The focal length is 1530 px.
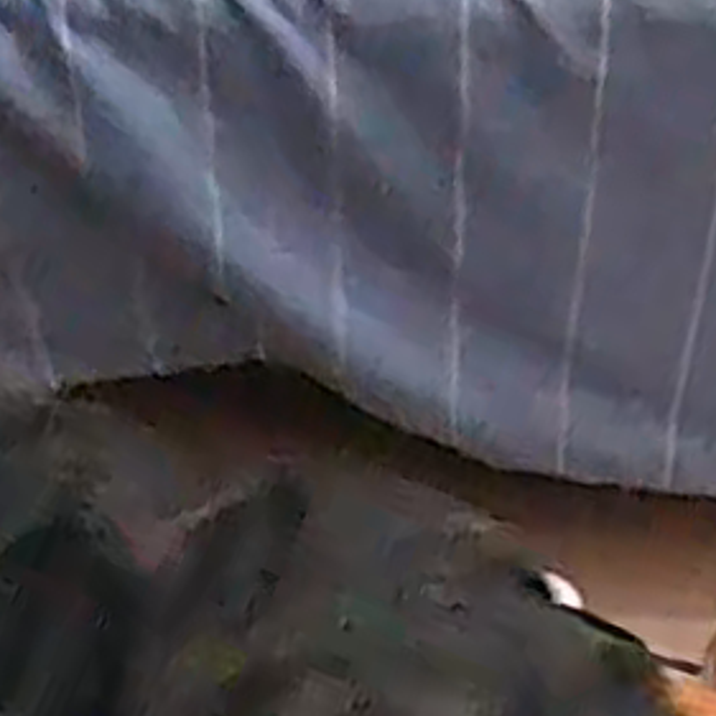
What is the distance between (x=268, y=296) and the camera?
0.75 meters

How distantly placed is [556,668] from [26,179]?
456 millimetres

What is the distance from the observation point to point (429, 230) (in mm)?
725

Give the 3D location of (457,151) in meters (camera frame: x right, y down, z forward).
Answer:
(0.045, -0.094, 0.693)

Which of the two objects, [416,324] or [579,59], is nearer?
[579,59]

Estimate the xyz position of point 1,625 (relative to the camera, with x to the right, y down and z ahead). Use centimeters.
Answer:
(-7.7, 5.8, 33.1)

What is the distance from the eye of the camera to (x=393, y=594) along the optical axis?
0.33 metres

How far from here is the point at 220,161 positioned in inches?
27.57

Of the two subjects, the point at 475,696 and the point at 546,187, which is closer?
the point at 475,696

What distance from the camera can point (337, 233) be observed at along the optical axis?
72.8 centimetres

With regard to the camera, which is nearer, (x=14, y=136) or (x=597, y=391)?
(x=14, y=136)

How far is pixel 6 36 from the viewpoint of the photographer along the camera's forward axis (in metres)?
0.66

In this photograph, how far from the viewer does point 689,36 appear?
2.175 ft

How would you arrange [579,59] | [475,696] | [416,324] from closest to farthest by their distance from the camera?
[475,696] → [579,59] → [416,324]

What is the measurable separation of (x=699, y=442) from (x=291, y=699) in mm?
538

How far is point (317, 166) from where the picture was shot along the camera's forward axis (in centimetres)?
70.4

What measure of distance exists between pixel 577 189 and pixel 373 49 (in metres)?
0.12

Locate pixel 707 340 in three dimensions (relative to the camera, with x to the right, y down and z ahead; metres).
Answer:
(0.178, -0.009, 0.782)

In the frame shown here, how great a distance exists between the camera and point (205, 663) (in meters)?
0.32

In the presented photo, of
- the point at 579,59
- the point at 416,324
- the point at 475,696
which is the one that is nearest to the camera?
the point at 475,696

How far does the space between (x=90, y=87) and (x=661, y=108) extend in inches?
10.26

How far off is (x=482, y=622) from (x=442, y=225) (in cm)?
41.3

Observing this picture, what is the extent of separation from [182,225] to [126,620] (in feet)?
1.36
